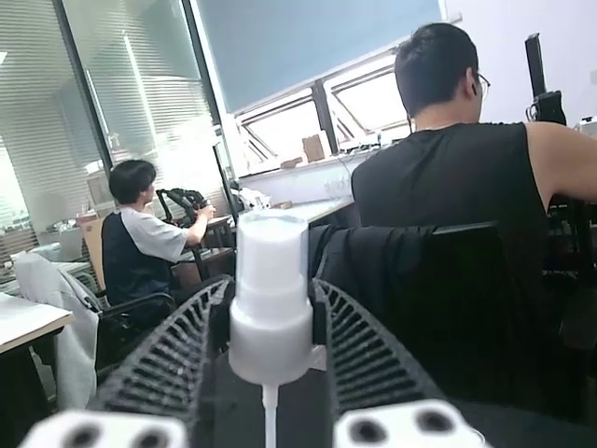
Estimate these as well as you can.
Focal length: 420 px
<question>What is the distance between the camera and pixel (189, 144), in feet?</question>
<answer>Around 11.5 ft</answer>
<question>What is the distance between the camera and pixel (242, 136), in feet?</question>
<answer>Around 11.2 ft</answer>
<question>What is the distance between the camera and pixel (63, 141), in feet?</question>
<answer>Around 9.7 ft</answer>
<question>What is the distance between the camera and pixel (159, 236), in feet?</question>
<answer>Around 6.0 ft</answer>
